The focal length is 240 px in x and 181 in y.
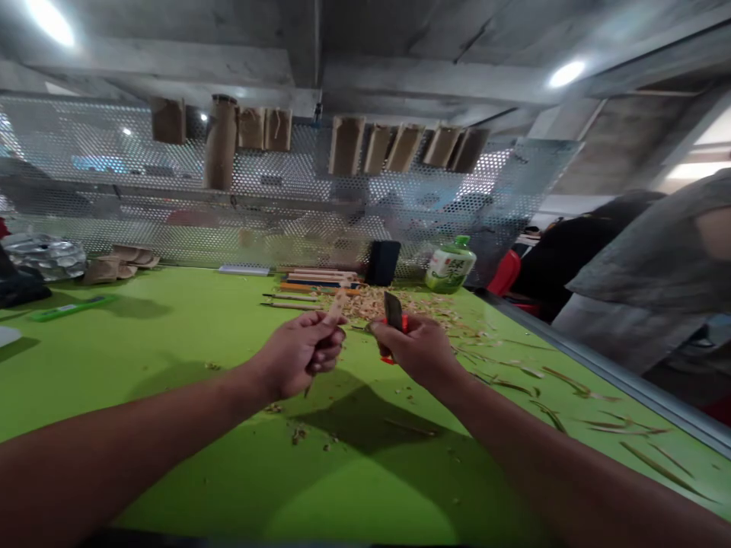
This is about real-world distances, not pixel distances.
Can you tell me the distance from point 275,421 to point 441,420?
0.664 ft

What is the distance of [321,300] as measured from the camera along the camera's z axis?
0.579 meters

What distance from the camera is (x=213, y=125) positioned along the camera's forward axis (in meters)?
0.450

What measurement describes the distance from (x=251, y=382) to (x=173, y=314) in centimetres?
32.5

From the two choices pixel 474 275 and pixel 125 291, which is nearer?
pixel 125 291

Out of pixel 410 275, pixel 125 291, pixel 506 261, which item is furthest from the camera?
pixel 506 261

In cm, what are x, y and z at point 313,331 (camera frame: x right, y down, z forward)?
(-5.7, 8.4, 26.1)

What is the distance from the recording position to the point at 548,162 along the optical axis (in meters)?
0.703

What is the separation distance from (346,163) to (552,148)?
0.467 m

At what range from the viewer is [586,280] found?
3.810 ft

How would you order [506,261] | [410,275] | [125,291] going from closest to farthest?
1. [125,291]
2. [410,275]
3. [506,261]

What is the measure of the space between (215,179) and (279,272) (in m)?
0.351

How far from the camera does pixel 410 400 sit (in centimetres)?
34.2

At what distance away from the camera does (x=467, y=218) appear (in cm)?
76.3

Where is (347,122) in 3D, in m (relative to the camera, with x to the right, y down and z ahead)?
(-0.042, -0.430, 0.534)

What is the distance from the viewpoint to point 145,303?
405 millimetres

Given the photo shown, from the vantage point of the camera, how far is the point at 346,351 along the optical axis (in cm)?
41.1

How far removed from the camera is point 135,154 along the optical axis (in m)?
5.319

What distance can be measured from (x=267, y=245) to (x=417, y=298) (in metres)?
0.551

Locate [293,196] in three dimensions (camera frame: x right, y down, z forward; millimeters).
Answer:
(-1220, -1750, 3974)

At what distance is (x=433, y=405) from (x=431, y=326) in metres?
0.153

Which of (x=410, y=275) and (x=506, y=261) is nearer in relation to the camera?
(x=410, y=275)
